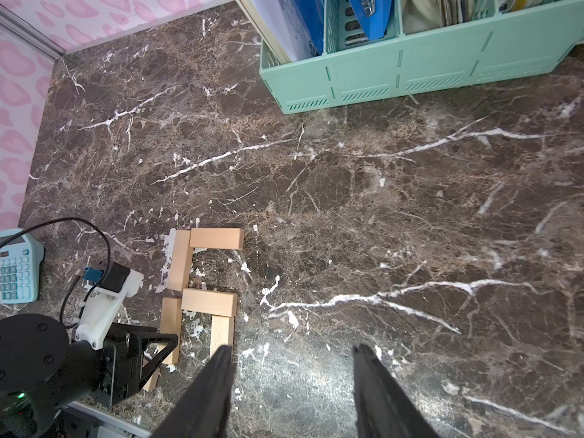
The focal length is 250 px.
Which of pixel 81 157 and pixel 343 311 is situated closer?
pixel 343 311

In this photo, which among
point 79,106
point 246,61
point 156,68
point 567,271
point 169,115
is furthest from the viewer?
point 79,106

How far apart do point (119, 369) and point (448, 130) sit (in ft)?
1.531

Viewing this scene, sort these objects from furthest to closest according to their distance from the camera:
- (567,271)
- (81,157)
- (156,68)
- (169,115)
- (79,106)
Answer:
(79,106) → (81,157) → (156,68) → (169,115) → (567,271)

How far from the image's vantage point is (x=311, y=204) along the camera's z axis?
352mm

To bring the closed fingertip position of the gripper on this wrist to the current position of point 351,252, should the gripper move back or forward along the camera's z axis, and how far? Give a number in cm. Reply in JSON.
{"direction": "forward", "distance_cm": 22.9}

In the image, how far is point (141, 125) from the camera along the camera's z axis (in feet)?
1.619

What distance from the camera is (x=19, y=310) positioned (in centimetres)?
52.8

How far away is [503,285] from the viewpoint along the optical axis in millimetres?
267

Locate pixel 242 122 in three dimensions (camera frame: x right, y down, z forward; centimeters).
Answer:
(-8.3, -15.2, 41.4)

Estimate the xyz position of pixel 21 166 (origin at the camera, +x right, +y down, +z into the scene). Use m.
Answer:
(-0.664, -0.119, 0.599)

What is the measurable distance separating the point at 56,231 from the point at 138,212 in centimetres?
23.6

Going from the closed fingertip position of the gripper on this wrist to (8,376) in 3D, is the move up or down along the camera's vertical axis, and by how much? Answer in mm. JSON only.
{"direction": "down", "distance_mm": 55}

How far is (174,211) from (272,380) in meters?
0.299

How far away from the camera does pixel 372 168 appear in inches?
13.07

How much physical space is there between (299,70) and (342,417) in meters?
0.396

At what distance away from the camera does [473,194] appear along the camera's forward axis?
289mm

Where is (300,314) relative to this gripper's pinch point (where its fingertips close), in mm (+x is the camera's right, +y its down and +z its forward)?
(12, 70, 237)

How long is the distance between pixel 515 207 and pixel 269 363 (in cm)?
34.7

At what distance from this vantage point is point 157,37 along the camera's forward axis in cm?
51.9

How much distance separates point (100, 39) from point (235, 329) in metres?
0.708

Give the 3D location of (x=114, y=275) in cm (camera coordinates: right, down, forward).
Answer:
(-21.5, 6.3, 29.5)

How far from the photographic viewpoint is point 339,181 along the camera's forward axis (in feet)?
1.130

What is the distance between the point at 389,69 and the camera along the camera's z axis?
29.1 cm

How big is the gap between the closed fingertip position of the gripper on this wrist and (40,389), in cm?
23.3

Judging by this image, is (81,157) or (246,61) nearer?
(246,61)

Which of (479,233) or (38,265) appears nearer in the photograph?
(479,233)
